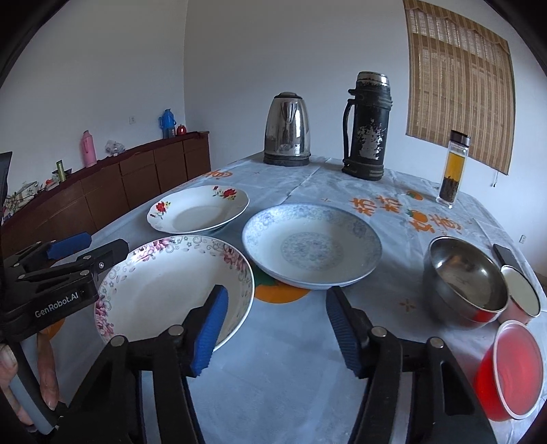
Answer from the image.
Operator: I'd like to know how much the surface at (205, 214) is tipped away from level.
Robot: 1°
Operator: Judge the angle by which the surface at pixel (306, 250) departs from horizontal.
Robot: 2°
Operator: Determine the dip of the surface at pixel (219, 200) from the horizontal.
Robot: 30°
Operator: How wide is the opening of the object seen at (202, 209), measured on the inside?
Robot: 0.156 m
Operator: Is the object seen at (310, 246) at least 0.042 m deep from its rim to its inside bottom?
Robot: No
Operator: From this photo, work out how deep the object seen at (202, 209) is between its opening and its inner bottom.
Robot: 0.024 m
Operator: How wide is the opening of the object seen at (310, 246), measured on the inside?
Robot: 0.166 m
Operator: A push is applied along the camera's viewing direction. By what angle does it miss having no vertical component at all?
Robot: 30°
